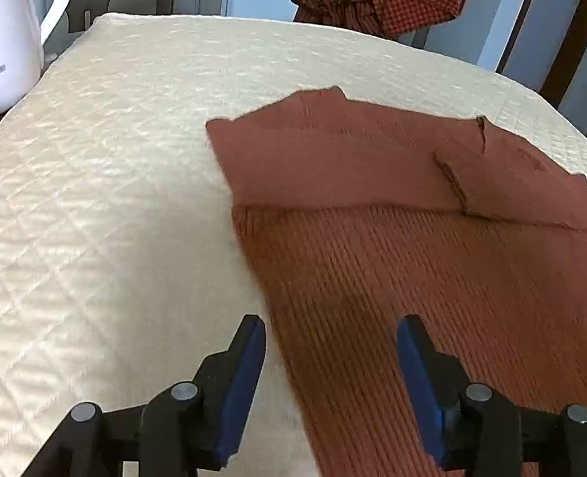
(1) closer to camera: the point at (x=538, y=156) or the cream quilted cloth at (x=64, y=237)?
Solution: The cream quilted cloth at (x=64, y=237) is closest.
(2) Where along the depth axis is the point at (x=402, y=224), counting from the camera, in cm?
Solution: I'd say 21.1 centimetres.
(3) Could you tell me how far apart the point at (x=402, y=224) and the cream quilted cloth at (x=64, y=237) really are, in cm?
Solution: ~20.4 centimetres
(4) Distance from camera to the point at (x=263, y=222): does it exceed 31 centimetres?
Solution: No
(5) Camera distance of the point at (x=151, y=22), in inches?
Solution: Its depth is about 18.5 inches.
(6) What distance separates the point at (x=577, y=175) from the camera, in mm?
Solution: Estimated at 313 millimetres.
